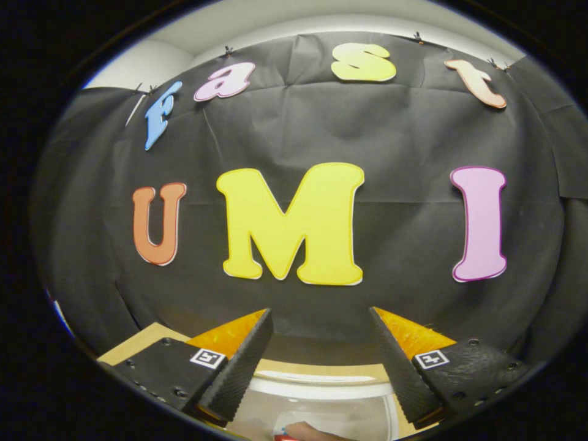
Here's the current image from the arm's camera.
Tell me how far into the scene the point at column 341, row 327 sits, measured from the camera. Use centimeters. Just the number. 40.7
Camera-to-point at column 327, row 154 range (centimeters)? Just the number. 40.4
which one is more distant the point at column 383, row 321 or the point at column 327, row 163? point at column 327, row 163
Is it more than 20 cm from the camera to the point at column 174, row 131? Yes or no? yes
